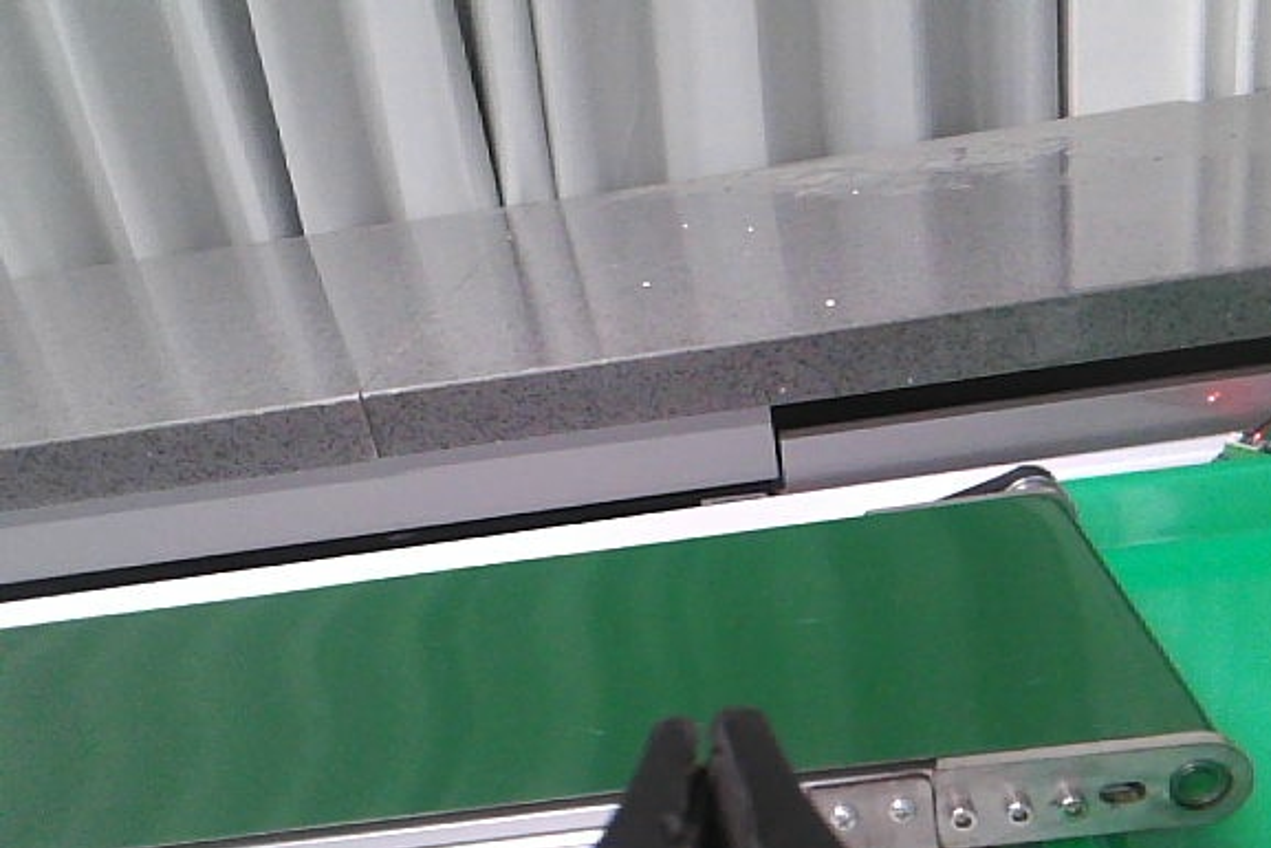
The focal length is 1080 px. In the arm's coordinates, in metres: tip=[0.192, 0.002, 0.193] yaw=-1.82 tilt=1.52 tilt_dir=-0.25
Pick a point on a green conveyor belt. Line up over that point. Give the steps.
Green conveyor belt: pixel (553, 664)
Where the gripper would land: below the image
Gap right in the image ≈ -0.068 m
Gap up in the image ≈ 0.223 m
Image right, in the arm's axes = (cos(yaw), sin(yaw)) = (cos(-1.82), sin(-1.82)) = (-0.247, -0.969)
Image up, in the arm's axes = (-sin(yaw), cos(yaw)) = (0.969, -0.247)
Move = gap right * image right + gap up * image up = -0.068 * (-0.247, -0.969) + 0.223 * (0.969, -0.247) = (0.233, 0.011) m
Goal = tip + move = (0.192, 0.002) + (0.233, 0.011) = (0.425, 0.013) m
Distance to move = sqrt(0.233^2 + 0.011^2) = 0.233 m
Lined up to begin with (within 0.02 m)? 0.233 >= 0.02, so no
